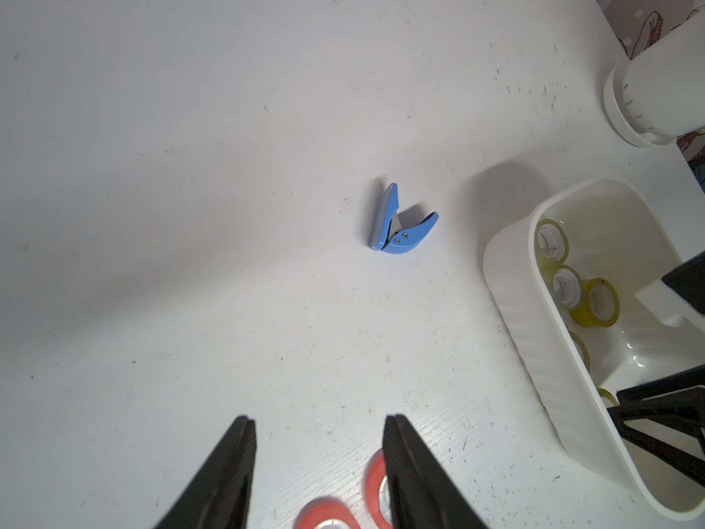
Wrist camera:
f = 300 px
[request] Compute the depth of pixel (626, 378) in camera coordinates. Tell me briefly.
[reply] Maybe 34.5 centimetres.
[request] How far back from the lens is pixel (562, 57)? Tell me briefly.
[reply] 42.5 centimetres or so.
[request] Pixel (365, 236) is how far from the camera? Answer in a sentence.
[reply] I'd estimate 27.4 centimetres.
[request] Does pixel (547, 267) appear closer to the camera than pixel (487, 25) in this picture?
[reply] Yes
